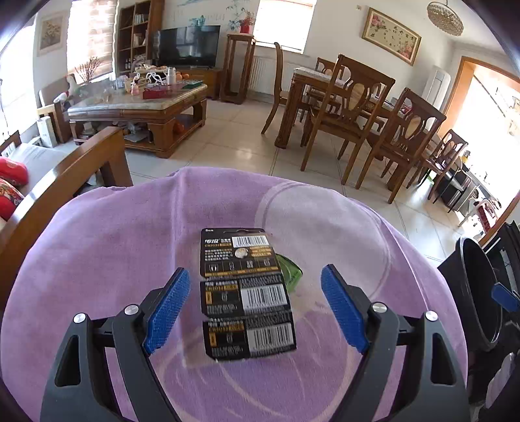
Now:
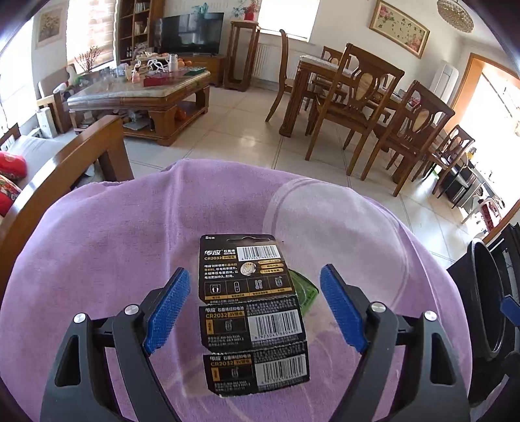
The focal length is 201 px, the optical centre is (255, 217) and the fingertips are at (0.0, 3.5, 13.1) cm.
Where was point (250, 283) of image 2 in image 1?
[243, 264]
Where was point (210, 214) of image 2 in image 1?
[209, 212]
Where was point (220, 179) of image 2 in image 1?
[218, 183]
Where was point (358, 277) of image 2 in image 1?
[343, 267]
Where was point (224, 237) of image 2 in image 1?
[221, 229]
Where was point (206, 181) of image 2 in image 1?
[205, 185]
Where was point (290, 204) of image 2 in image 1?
[278, 204]
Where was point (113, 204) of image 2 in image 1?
[123, 203]
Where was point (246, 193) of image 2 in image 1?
[240, 195]
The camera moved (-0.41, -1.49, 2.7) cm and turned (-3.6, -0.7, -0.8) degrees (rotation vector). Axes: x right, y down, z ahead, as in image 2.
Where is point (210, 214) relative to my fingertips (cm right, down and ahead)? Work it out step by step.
Match in image 1: (209, 212)
Lens distortion: small
Without the rotation = (209, 212) rotated by (3.6, 0.7, 0.8) degrees = (212, 199)
Parallax in y = 199 − 214 = -15 px
Pixels from centre = 199 − 217 = -18 px
Depth = (focal length × move down − pixels from centre × move ahead) ÷ parallax = (201 × (-1.49) − (-18) × 2.7) ÷ (-15) = (-299.49 − (-48.6)) ÷ (-15) = -250.89 ÷ (-15) = 16.7 cm
Right of the camera = (x − centre x) × depth ÷ focal length = (210 − 255) × 16.7 ÷ 201 = -3.7 cm
Down from the camera = (y − centre y) × depth ÷ focal length = (214 − 217) × 16.7 ÷ 201 = -0.2 cm
From the fingertips = (right, down, depth) − fingertips = (-3.7, -0.2, 16.7) − (0.0, 3.5, 13.1) = (-3.7, -3.7, 3.6) cm
Between the fingers? no
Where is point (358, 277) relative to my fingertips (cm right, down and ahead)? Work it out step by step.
Match in image 1: (343, 267)
Lens distortion: too large to triangulate
Depth ≈ 14.8 cm
Right of the camera ≈ 8.7 cm
Down from the camera ≈ 5.0 cm
From the fingertips = (right, down, depth) − fingertips = (8.7, 5.0, 14.8) − (0.0, 3.5, 13.1) = (8.7, 1.5, 1.7) cm
Between the fingers? no
